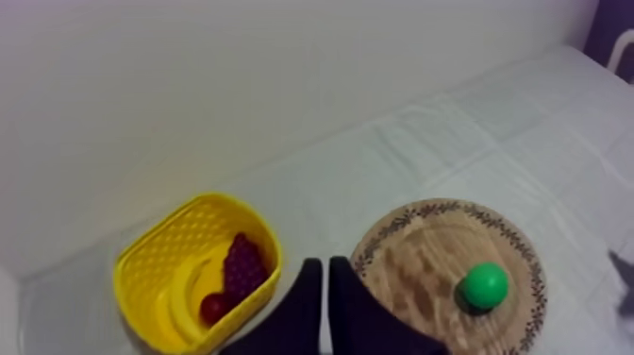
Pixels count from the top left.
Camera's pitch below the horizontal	49°
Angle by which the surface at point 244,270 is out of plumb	83°
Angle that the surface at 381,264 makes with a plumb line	79°
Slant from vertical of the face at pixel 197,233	14°
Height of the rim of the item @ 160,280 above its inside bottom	0.10 meters
